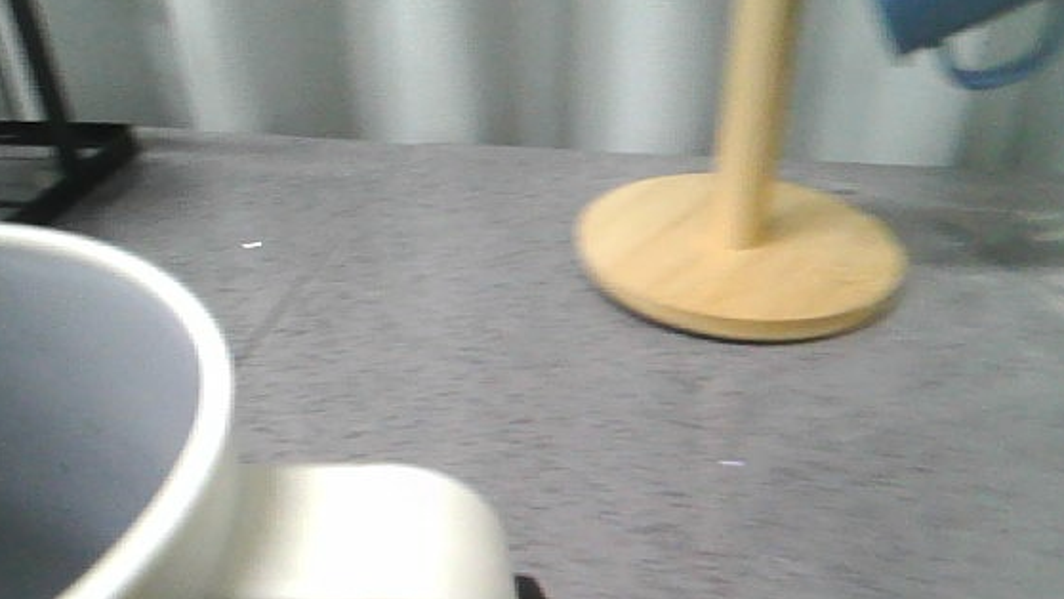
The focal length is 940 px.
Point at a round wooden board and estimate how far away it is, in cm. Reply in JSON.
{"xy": [828, 268], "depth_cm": 36.2}
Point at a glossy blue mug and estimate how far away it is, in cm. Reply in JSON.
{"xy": [929, 0], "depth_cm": 28.7}
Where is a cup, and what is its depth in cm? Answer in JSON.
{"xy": [128, 496], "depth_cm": 11.6}
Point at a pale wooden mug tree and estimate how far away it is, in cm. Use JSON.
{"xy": [735, 252], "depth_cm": 37.2}
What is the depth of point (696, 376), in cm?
32.4
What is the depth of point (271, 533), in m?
0.09
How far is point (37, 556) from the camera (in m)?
0.12
